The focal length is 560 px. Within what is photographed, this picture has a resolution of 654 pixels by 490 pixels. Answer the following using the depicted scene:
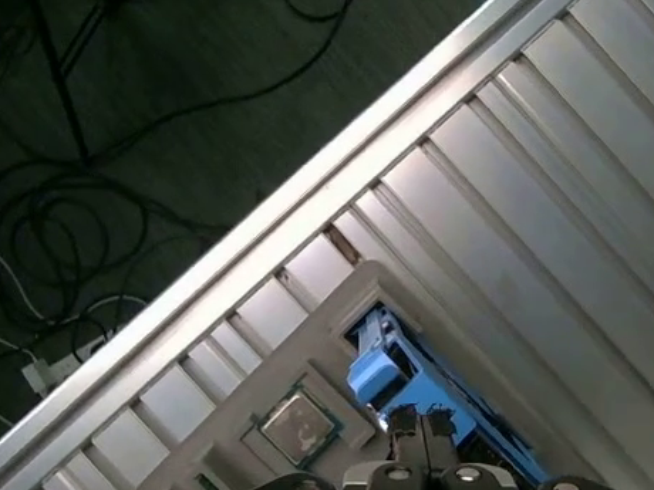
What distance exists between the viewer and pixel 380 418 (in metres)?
0.186

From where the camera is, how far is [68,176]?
1.206 m

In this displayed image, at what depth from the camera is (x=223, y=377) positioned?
1.157ft

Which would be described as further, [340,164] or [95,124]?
[95,124]

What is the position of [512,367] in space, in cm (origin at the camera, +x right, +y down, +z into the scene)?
(11.5, 7.6, 34.1)

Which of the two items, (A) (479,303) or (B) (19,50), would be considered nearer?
(A) (479,303)

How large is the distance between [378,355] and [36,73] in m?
1.250

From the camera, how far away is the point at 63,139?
120.4 cm

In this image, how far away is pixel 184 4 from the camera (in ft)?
3.866

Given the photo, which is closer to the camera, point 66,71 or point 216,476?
point 216,476

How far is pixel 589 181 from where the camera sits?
1.105 ft

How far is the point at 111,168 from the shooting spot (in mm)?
1198

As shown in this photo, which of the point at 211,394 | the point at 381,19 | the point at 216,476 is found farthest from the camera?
the point at 381,19

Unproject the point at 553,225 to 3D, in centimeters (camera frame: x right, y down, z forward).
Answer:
(14.1, -1.2, 33.8)

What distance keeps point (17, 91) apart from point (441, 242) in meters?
1.163

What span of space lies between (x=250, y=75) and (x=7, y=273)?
654 millimetres

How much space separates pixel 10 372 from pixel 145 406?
3.456 ft

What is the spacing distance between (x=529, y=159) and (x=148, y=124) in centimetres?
100.2

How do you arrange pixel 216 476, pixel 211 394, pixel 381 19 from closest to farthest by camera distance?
pixel 216 476, pixel 211 394, pixel 381 19

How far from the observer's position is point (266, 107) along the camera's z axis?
117.2cm

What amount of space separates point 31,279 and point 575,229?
117.4 centimetres

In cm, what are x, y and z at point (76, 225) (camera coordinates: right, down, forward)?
(-51.7, -4.2, 120.9)

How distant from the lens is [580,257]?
0.337 meters
